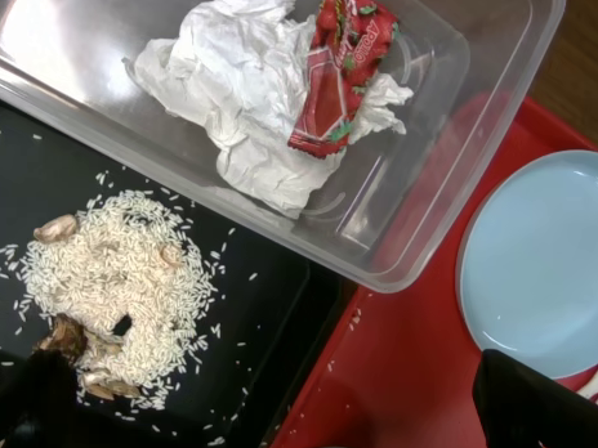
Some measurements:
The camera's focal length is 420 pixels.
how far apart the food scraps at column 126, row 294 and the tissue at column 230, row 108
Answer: Around 14.3 centimeters.
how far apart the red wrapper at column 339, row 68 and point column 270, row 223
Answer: Around 10.4 centimeters.
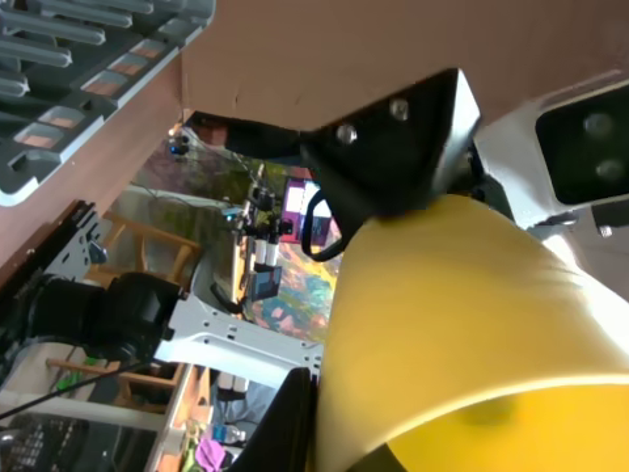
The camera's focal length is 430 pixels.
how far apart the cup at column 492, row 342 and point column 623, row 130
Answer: Around 13.8 centimeters.
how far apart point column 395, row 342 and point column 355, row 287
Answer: Around 2.2 centimeters.
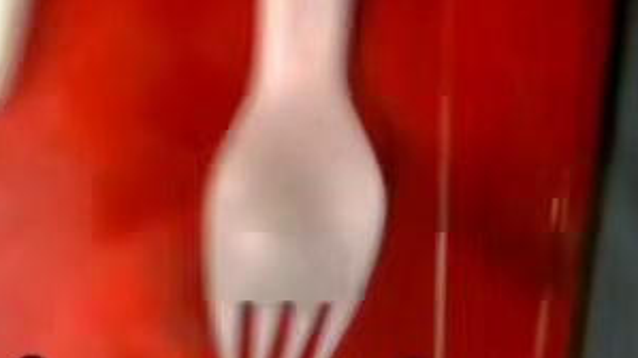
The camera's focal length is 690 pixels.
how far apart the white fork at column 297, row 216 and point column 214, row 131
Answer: Around 1.8 centimeters.
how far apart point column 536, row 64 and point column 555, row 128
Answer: Around 1.2 centimeters.
